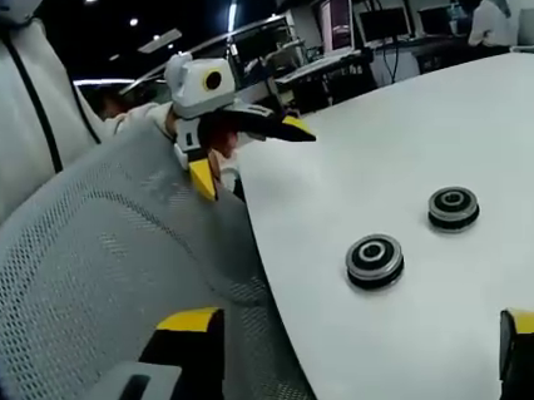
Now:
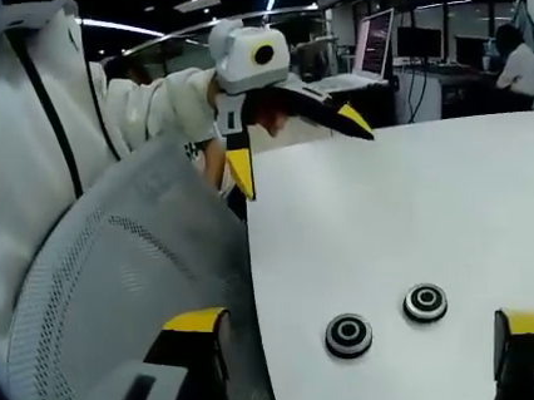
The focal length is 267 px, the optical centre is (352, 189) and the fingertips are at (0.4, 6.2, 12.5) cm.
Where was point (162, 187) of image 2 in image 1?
[148, 167]
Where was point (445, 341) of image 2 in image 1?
[479, 246]
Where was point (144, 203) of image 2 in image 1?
[131, 180]
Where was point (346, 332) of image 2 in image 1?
[370, 254]
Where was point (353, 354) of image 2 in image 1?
[382, 280]
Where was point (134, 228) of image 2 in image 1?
[123, 203]
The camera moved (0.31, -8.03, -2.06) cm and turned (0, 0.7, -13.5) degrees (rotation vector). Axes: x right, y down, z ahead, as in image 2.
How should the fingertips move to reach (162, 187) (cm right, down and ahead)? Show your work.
Match in image 1: (148, 167)
Lens distortion: too large to triangulate
Estimated depth ≈ 25.4 cm
Right of the camera ≈ -22.2 cm
Down from the camera ≈ -0.2 cm
Offset = (right, down, depth) - fingertips = (-22.2, -0.2, 25.4) - (0.4, 6.2, 12.5) = (-22.6, -6.4, 12.9) cm
Between the fingers? no
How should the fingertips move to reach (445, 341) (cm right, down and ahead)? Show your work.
Match in image 1: (479, 246)
Lens distortion: too large to triangulate
Estimated depth ≈ 21.4 cm
Right of the camera ≈ 8.9 cm
Down from the camera ≈ 14.6 cm
Offset = (right, down, depth) - fingertips = (8.9, 14.6, 21.4) - (0.4, 6.2, 12.5) = (8.5, 8.4, 8.9) cm
Between the fingers? no
